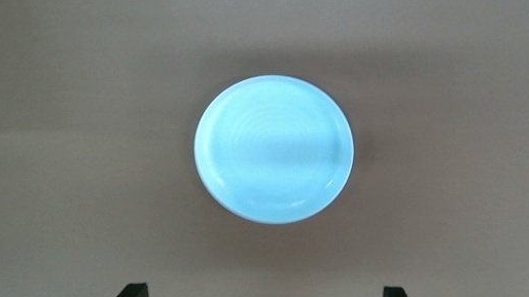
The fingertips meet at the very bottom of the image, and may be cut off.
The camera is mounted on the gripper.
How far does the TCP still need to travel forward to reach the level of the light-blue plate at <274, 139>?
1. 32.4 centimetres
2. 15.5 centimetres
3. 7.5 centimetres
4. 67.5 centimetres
1.
